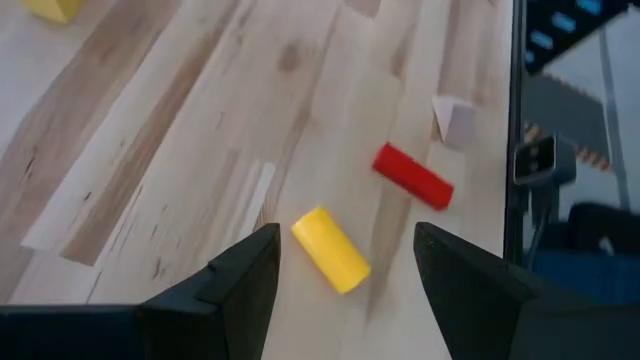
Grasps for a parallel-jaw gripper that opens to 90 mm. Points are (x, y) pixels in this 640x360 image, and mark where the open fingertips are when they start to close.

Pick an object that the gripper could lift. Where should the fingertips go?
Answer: [[404, 203], [417, 157]]

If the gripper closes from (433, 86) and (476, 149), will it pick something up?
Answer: No

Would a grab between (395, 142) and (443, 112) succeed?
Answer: No

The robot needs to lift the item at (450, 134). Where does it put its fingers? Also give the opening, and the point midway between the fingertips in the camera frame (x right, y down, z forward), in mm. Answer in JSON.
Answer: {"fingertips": [[426, 131], [479, 117]], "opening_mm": 73, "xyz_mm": [133, -60, 326]}

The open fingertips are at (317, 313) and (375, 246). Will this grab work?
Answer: Yes

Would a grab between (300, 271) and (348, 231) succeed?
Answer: Yes

